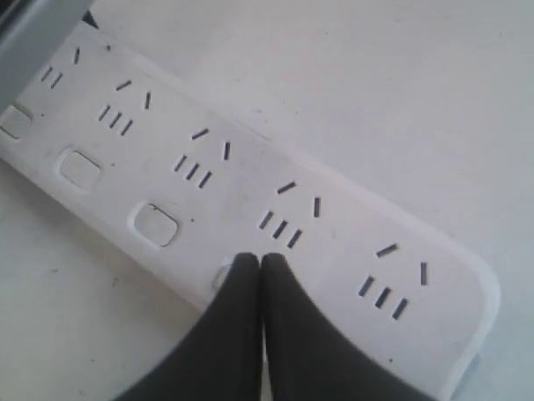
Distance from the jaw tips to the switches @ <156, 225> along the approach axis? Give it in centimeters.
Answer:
Estimated 4.9 centimeters.
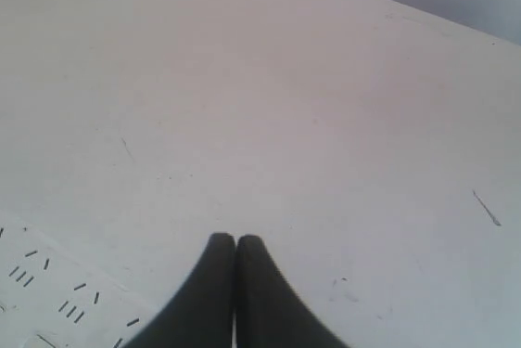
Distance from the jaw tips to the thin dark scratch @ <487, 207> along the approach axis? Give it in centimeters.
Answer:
Estimated 21.0 centimeters.
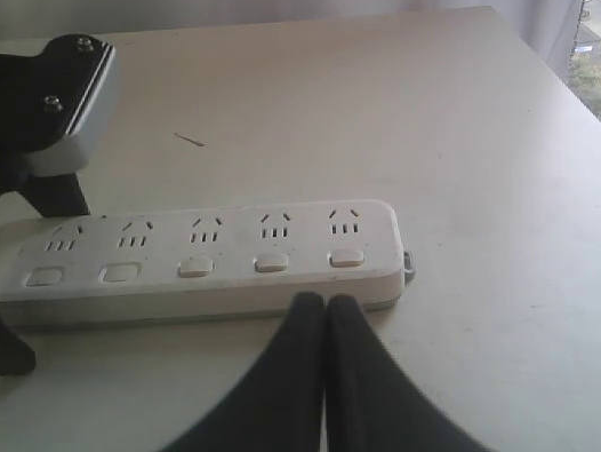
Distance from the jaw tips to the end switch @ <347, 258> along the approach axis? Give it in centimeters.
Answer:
Estimated 15.5 centimeters.
